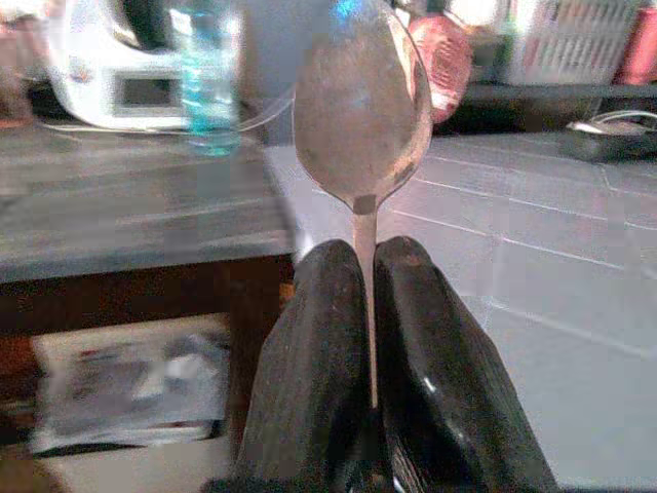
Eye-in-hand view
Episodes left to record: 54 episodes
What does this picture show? A gripper with two black fingers holds a metal spoon upright in a cluttered indoor space.
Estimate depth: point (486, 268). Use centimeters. 30.6
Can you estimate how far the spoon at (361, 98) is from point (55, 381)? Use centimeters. 93.8
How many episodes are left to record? There are 54 episodes left to record.
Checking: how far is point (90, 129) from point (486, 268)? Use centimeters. 65.5
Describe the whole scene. Two black gripper fingers hold a metal spoon by its handle, with the bowl pointing up. Behind it are a dark wooden-looking surface on the left and a pale surface with a grid of lines on the right. A clear bluish bottle, a white device, a light-coloured basket and some other items are blurred in the background.
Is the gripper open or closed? The gripper is closed on the handle of a spoon.
